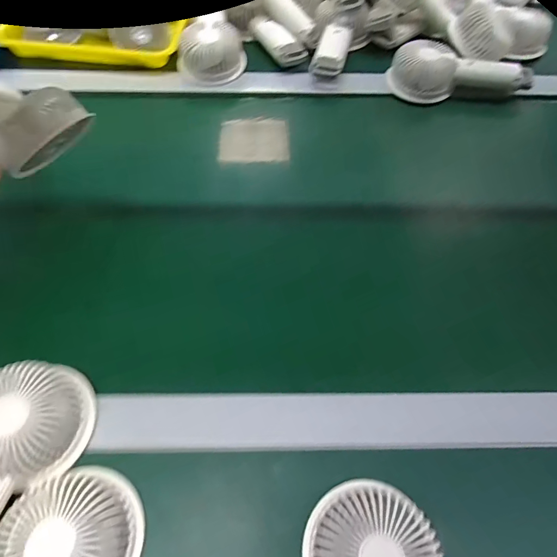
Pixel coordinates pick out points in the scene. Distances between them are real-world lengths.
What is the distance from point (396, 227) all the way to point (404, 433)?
371 millimetres

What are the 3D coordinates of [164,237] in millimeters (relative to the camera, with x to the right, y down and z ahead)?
(-150, -54, 538)

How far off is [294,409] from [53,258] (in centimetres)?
37.6

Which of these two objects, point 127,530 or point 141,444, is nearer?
point 127,530

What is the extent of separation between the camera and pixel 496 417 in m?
0.338

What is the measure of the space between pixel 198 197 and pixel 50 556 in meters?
0.407

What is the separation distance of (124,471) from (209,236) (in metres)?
0.300

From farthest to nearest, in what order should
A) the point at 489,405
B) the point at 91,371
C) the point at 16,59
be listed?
1. the point at 16,59
2. the point at 91,371
3. the point at 489,405

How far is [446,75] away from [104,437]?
547 millimetres

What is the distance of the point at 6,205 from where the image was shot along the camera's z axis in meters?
0.498

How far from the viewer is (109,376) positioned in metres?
0.516

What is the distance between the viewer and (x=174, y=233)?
537 mm

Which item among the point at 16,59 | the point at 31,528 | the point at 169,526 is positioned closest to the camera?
the point at 31,528

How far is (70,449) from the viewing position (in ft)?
1.004

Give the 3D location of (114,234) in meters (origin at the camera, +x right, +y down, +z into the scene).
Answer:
(-0.216, -0.058, 0.538)

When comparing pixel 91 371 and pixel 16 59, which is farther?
pixel 16 59

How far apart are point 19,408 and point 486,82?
59.8 cm

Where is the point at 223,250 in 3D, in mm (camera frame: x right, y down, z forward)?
(-71, -36, 522)

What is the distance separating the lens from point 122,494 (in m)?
0.293

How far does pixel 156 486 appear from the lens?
0.303m

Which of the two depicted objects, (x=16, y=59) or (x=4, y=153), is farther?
(x=16, y=59)

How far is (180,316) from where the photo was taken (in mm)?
533

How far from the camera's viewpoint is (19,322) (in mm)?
493
